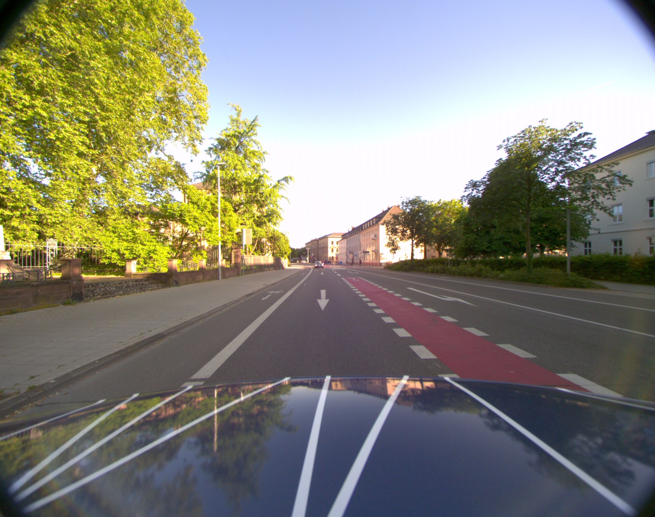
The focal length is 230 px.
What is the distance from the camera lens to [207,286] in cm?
1376

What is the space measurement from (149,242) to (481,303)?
60.2 feet

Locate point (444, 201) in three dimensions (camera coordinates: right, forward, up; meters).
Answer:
(21.68, 43.25, 11.25)

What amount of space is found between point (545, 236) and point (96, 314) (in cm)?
3452

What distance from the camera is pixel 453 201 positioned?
39781 mm

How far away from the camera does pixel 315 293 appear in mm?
11417

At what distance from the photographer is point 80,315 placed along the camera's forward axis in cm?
654

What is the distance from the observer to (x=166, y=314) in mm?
6900

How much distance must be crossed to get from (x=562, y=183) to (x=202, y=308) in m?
19.3

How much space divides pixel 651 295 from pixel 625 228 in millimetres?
25109

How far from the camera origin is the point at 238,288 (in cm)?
1304

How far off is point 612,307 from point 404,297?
664 cm

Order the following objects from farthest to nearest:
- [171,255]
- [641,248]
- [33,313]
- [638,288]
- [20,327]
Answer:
[641,248] > [171,255] > [638,288] > [33,313] > [20,327]

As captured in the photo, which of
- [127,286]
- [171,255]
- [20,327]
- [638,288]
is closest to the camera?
[20,327]

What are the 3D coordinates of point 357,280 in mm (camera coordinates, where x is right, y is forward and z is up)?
(2245, 17890, -1506)

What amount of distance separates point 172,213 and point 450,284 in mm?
18576

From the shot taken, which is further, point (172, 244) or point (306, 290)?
point (172, 244)

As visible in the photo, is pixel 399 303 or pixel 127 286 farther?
pixel 127 286

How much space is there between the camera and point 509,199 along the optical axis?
50.4 ft

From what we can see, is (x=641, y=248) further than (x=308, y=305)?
Yes

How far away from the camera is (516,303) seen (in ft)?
27.6

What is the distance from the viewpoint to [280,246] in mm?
40244

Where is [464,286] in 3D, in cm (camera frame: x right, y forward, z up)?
(786, 1333, -150)
